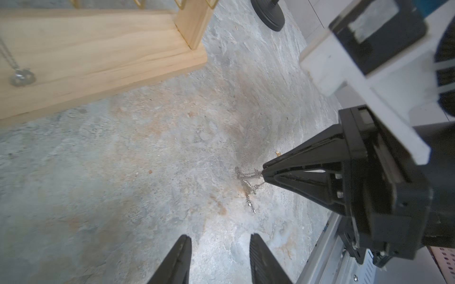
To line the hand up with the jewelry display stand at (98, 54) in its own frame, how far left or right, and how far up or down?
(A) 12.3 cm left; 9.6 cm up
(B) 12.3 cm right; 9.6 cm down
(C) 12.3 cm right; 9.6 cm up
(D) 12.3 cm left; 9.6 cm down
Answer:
(A)
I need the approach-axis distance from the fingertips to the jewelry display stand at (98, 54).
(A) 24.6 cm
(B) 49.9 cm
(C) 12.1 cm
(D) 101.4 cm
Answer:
(C)
